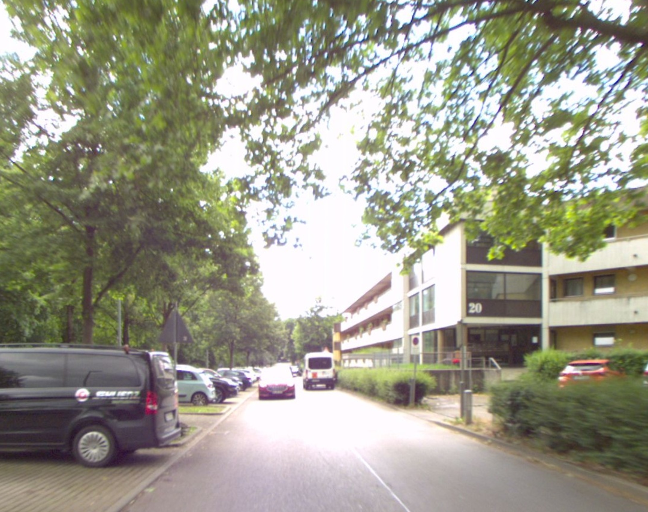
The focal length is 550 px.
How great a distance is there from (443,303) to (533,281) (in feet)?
16.8

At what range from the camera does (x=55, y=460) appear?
7665mm

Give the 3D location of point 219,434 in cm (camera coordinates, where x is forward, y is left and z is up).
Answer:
(1329, 273, -454)

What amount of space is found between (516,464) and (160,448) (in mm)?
5670

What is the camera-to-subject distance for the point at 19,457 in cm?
759

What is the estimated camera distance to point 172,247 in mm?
11300

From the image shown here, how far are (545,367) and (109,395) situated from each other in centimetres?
2046

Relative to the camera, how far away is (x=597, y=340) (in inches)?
1180

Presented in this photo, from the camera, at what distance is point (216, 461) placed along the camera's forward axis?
921 cm

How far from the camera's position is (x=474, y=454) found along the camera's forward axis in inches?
375

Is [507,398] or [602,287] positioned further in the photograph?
[602,287]

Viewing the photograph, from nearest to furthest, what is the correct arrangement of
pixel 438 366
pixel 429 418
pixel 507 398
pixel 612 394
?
1. pixel 612 394
2. pixel 507 398
3. pixel 429 418
4. pixel 438 366

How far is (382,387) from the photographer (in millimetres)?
20784

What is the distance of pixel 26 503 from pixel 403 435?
8621 mm

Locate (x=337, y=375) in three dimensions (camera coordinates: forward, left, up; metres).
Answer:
(35.35, -0.76, -7.80)

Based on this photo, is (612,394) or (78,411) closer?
(612,394)

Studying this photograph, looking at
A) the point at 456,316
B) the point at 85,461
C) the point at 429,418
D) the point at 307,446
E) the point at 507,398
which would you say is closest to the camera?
the point at 85,461

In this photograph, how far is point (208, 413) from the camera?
17790mm

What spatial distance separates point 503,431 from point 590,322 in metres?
21.0

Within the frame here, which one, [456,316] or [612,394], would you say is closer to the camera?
[612,394]

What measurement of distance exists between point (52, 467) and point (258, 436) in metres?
5.36

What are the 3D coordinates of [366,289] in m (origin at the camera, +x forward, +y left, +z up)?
(58.65, -4.19, -3.68)

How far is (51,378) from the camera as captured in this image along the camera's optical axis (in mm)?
7991
